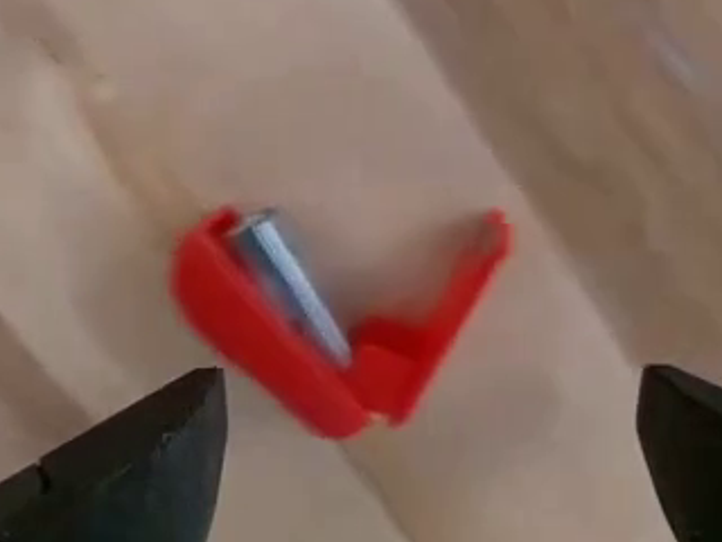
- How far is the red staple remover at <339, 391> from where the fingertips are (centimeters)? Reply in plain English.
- About 1.5 cm.
